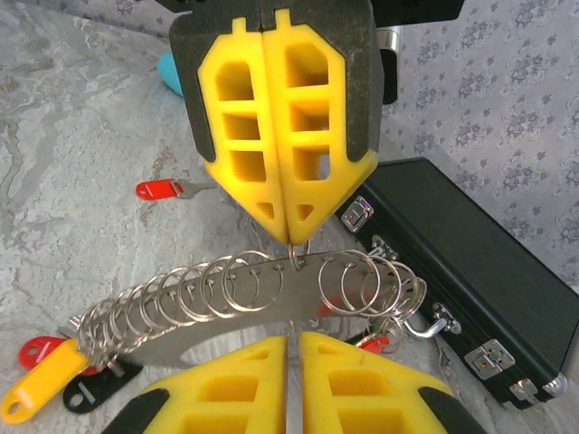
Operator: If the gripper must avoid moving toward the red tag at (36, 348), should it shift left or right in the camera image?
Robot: right
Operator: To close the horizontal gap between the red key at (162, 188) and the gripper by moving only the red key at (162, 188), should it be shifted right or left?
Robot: right
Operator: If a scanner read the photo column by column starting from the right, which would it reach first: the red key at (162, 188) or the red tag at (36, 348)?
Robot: the red key
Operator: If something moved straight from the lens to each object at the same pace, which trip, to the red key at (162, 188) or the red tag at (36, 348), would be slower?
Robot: the red key
